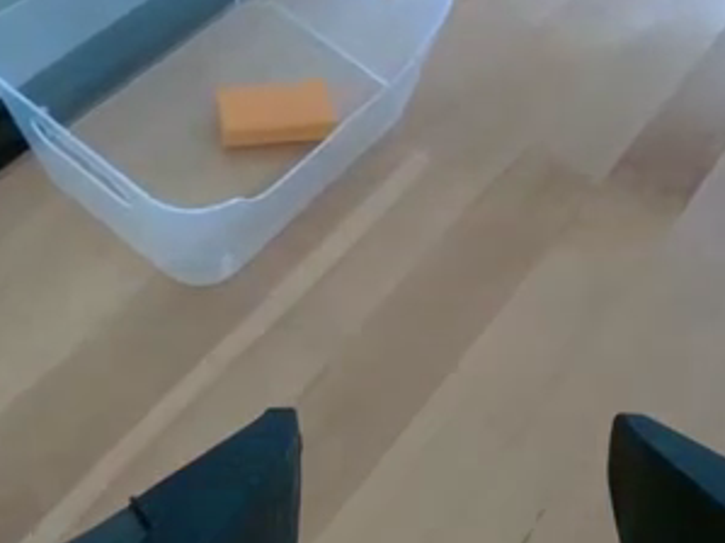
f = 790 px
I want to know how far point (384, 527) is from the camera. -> 34.1 centimetres
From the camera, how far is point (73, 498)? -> 32.9 centimetres
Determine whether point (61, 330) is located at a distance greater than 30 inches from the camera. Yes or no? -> no
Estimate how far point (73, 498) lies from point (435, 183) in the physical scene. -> 24.7 centimetres
